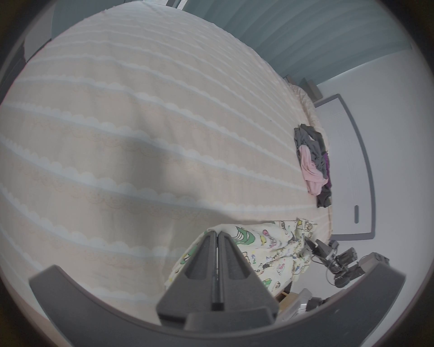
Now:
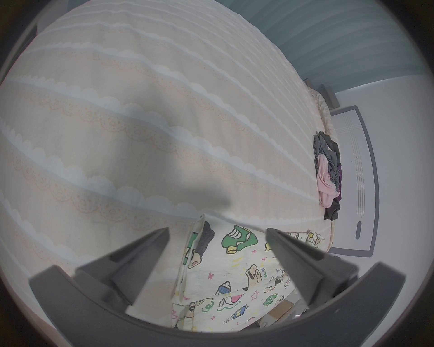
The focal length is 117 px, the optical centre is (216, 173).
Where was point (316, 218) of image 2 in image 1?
[306, 206]
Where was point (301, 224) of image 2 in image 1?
[286, 211]
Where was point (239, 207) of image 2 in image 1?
[213, 195]
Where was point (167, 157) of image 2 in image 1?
[151, 160]
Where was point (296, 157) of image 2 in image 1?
[272, 151]
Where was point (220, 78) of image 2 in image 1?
[190, 94]
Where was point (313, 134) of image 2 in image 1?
[294, 127]
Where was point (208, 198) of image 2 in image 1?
[184, 188]
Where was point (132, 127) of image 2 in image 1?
[125, 142]
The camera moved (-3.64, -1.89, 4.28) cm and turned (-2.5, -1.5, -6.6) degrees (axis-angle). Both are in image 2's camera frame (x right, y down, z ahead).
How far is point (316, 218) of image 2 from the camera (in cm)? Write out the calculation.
Match in image 1: (306, 206)
Lens distortion: too large to triangulate
Depth ≈ 40.1 cm
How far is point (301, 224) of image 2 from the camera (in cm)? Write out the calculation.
Match in image 1: (286, 211)
Lens distortion: too large to triangulate
Depth ≈ 29.0 cm
